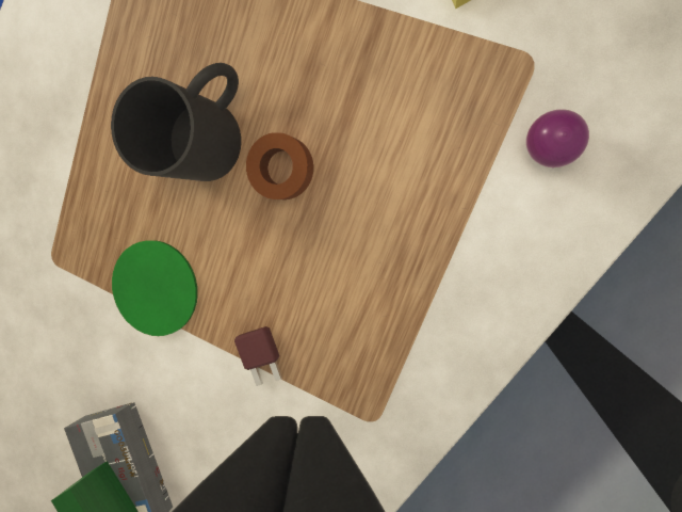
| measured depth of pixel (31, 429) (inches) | 20.1 |
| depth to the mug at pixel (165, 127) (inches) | 15.9 |
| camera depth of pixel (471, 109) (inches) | 13.7 |
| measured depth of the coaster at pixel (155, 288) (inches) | 17.3 |
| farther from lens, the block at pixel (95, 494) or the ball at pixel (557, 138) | block |
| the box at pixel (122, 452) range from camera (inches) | 17.4 |
